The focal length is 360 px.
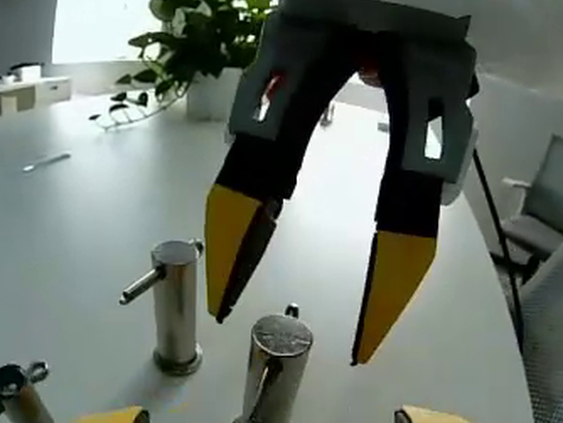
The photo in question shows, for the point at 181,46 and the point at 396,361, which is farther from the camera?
the point at 181,46

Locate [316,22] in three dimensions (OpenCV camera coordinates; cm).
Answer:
(1.5, -8.0, 13.5)

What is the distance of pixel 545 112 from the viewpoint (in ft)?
5.87

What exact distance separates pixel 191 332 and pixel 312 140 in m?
0.64

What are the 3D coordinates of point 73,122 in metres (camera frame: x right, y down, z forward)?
(-0.463, -0.217, 0.692)

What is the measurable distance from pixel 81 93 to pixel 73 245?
3.84m

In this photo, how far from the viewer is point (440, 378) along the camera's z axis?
17.9cm

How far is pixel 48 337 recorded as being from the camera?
0.16 meters

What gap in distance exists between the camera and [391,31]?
0.420 feet

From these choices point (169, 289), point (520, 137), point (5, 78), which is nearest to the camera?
point (169, 289)

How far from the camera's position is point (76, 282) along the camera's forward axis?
208mm

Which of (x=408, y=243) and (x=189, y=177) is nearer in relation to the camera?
(x=408, y=243)

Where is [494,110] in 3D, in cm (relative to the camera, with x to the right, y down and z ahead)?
(136.5, -69.1, 194.3)

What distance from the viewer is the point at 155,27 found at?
276.7 cm

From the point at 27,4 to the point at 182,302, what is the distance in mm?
5234

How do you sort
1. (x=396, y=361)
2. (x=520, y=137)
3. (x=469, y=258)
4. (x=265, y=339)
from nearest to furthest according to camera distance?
1. (x=265, y=339)
2. (x=396, y=361)
3. (x=469, y=258)
4. (x=520, y=137)

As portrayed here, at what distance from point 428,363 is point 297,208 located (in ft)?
0.73

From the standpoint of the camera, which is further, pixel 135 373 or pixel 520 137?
pixel 520 137

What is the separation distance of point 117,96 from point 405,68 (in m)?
0.67

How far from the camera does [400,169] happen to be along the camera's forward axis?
4.69 inches

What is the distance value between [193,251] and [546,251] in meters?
1.70

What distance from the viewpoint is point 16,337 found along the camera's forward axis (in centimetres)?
15.1

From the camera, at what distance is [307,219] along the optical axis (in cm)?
35.5
